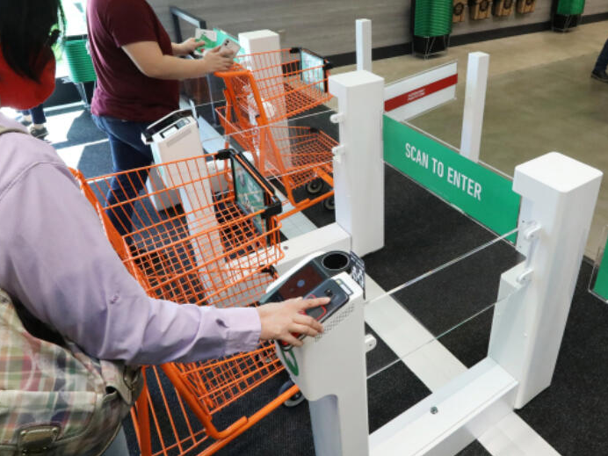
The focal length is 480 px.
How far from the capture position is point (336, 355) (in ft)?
3.90

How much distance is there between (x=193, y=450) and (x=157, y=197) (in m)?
1.54

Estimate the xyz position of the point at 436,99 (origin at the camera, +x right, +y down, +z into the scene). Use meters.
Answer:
(0.90, -0.87, 3.10)

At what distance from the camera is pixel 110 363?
3.23 feet

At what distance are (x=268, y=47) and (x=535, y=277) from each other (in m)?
2.36

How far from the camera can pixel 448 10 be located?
584cm

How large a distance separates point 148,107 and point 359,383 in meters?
1.63

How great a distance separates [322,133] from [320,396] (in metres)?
2.17

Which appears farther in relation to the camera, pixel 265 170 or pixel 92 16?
pixel 265 170

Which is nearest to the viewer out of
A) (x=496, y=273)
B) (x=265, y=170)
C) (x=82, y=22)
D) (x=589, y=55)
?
(x=496, y=273)

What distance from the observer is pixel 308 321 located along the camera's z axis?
1.04 metres

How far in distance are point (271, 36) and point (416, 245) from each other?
1.67m

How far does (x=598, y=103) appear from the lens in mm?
4624

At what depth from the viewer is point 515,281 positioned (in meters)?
1.59

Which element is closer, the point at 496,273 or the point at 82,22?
the point at 496,273

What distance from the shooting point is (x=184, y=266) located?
1979mm

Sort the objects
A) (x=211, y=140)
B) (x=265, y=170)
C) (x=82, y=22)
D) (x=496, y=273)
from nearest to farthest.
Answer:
(x=496, y=273) < (x=265, y=170) < (x=211, y=140) < (x=82, y=22)

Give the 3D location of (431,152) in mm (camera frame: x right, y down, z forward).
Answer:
(590, -346, 2132)

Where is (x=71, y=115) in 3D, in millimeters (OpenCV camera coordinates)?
(-2207, -1126, 5121)

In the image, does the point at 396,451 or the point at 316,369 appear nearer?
the point at 316,369

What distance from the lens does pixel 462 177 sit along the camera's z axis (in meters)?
1.96

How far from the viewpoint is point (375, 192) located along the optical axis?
103 inches

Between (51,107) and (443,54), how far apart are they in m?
4.70
